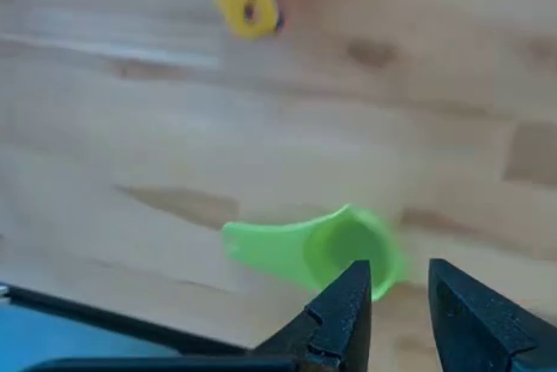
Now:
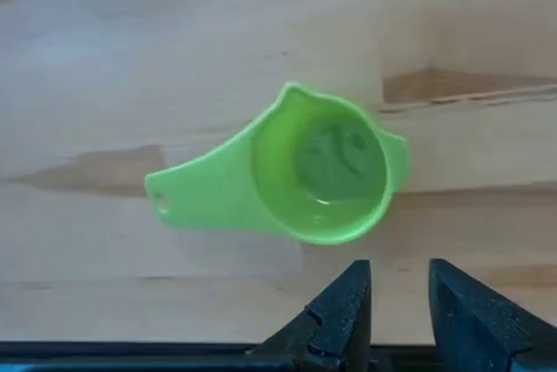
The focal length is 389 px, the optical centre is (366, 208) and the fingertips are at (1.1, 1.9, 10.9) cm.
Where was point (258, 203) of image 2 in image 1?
[303, 266]
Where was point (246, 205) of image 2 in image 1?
[294, 265]
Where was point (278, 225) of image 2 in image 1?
[311, 283]
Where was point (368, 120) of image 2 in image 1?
[388, 240]
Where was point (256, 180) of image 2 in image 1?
[305, 253]
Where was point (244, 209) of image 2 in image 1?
[291, 267]
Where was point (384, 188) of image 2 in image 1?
[388, 275]
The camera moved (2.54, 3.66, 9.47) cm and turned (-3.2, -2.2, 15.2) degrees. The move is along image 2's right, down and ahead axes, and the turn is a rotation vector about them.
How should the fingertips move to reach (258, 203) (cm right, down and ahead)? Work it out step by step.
In image 1: (303, 266)
Lens distortion: small
With the camera's turn undone = (303, 266) rotated by (3.2, 2.2, -15.2) degrees = (333, 256)
Disparity in x = 333 − 258 = 75 px
Pixels from centre = 333 − 366 = -33 px
Depth = (focal length × move right − pixels from centre × move ahead) ÷ disparity = (389 × 2.54 − (-33) × 9.47) ÷ 75 = (988.06 − (-312.51)) ÷ 75 = 1300.57 ÷ 75 = 17.3 cm
Right of the camera = (x − centre x) × depth ÷ focal length = (258 − 366) × 17.3 ÷ 389 = -4.8 cm
Down from the camera = (y − centre y) × depth ÷ focal length = (203 − 208) × 17.3 ÷ 389 = -0.2 cm
Offset = (right, down, depth) − fingertips = (-4.8, -0.2, 17.3) − (1.1, 1.9, 10.9) = (-5.9, -2.1, 6.4) cm
Between the fingers? no
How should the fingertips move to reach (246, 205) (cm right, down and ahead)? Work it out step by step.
In image 1: (294, 265)
Lens distortion: small
With the camera's turn undone = (294, 265) rotated by (3.2, 2.2, -15.2) degrees = (324, 258)
Disparity in x = 324 − 246 = 78 px
Pixels from centre = 324 − 366 = -42 px
Depth = (focal length × move right − pixels from centre × move ahead) ÷ disparity = (389 × 2.54 − (-42) × 9.47) ÷ 78 = (988.06 − (-397.74)) ÷ 78 = 1385.8 ÷ 78 = 17.8 cm
Right of the camera = (x − centre x) × depth ÷ focal length = (246 − 366) × 17.8 ÷ 389 = -5.5 cm
Down from the camera = (y − centre y) × depth ÷ focal length = (205 − 208) × 17.8 ÷ 389 = -0.1 cm
Offset = (right, down, depth) − fingertips = (-5.5, -0.1, 17.8) − (1.1, 1.9, 10.9) = (-6.6, -2.0, 6.9) cm
Between the fingers? no
